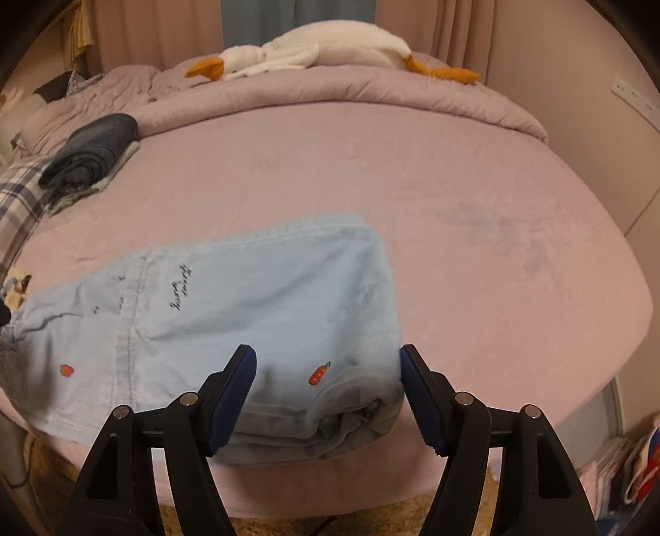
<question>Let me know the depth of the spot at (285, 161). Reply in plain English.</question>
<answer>Close to 325 mm.</answer>
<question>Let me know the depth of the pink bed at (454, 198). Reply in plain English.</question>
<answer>Close to 285 mm.</answer>
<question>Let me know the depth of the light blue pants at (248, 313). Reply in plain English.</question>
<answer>Close to 167 mm.</answer>
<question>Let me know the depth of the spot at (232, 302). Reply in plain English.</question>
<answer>Close to 166 mm.</answer>
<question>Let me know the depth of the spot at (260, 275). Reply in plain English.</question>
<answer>Close to 177 mm.</answer>
